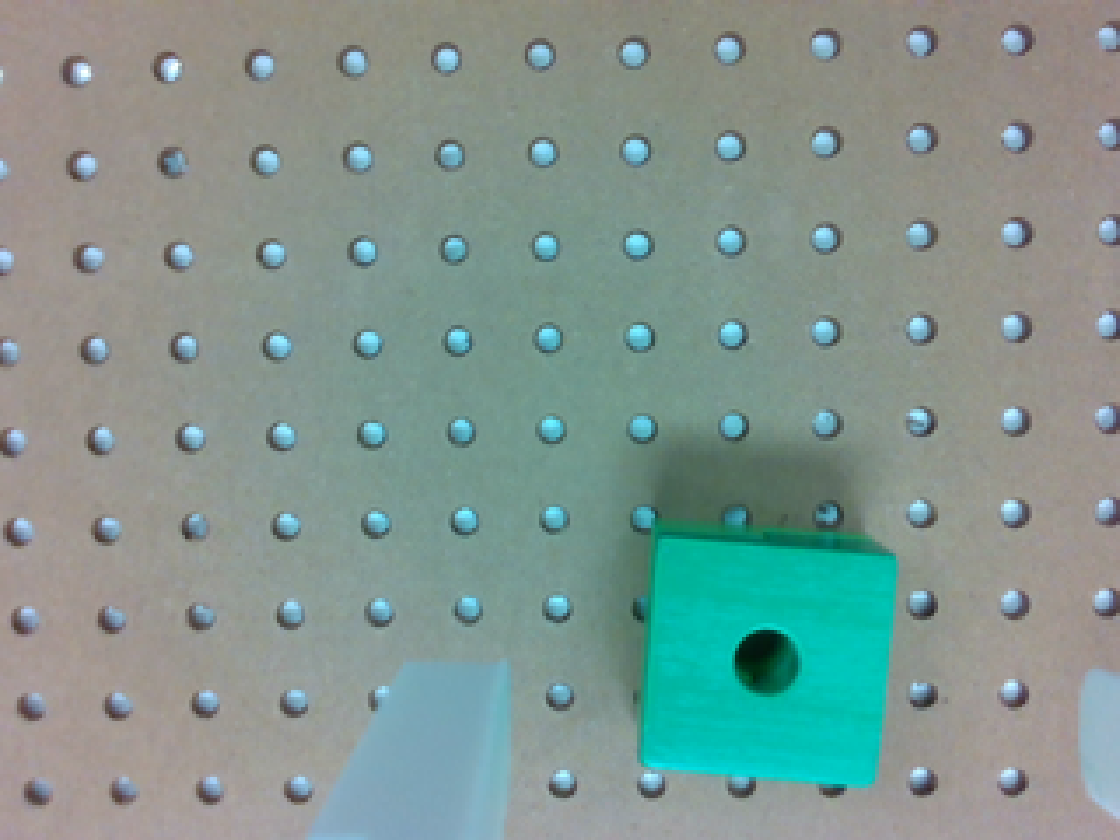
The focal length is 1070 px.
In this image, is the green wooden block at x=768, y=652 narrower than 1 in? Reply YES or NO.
NO
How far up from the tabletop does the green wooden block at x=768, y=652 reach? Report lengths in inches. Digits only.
1.2
